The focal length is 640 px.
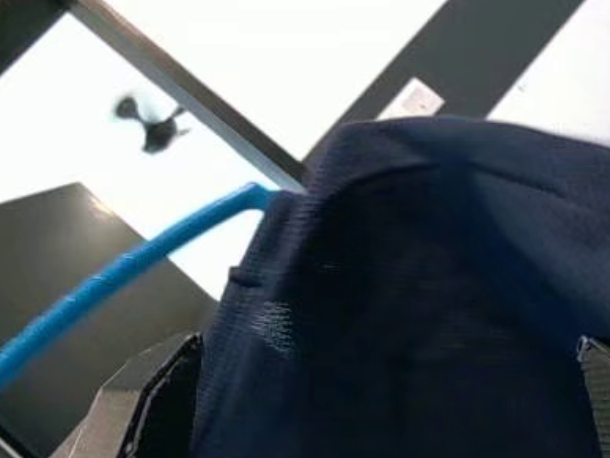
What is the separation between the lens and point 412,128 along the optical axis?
120 mm

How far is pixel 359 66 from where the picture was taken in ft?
3.788

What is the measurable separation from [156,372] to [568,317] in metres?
0.072

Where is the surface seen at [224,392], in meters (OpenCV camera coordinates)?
(-0.016, 0.032, 0.122)

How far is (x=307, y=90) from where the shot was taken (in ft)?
3.770

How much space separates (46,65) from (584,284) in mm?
1342

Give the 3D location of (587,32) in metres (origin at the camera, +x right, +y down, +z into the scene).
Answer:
(0.511, -0.356, 1.145)

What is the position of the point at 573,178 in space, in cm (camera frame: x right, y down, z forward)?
(4.5, -0.9, 10.6)

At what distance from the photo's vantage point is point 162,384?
0.088m

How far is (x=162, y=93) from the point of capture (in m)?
1.256

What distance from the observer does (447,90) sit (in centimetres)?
113.6

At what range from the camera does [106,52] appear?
128.4 centimetres

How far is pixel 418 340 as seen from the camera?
0.418 ft

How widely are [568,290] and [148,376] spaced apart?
0.071 m

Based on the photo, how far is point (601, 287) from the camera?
101 mm
